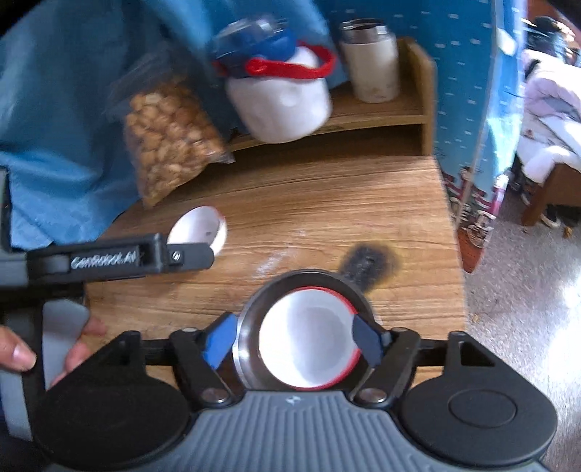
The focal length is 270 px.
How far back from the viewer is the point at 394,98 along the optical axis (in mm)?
293

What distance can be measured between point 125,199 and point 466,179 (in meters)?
0.685

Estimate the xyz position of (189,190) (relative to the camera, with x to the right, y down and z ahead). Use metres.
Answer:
(-0.184, -0.107, 0.443)

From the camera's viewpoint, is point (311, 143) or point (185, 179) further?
point (311, 143)

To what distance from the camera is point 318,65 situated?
0.822 feet

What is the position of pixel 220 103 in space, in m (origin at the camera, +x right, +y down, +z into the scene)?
(-0.104, -0.211, 0.334)

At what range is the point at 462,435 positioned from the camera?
1.43 inches

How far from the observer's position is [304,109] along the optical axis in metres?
0.271

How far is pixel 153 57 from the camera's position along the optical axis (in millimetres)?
277

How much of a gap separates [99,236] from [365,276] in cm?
55.3

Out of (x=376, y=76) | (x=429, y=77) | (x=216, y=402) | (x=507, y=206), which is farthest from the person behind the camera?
(x=507, y=206)

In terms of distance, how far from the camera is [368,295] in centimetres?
25.1

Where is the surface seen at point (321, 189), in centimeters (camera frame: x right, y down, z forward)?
(3.6, -8.1, 34.4)

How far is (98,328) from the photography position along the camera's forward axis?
0.348m

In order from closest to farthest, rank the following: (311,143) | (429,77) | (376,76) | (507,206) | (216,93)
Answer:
1. (429,77)
2. (376,76)
3. (216,93)
4. (311,143)
5. (507,206)

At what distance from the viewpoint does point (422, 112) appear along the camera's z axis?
0.270m

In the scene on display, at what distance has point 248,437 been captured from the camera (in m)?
0.043

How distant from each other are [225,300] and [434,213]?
0.257m

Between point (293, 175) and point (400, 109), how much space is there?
175mm

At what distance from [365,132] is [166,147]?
28.9cm

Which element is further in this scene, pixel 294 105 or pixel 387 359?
pixel 294 105

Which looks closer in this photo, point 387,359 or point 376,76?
point 387,359

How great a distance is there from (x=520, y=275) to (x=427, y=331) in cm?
94.8
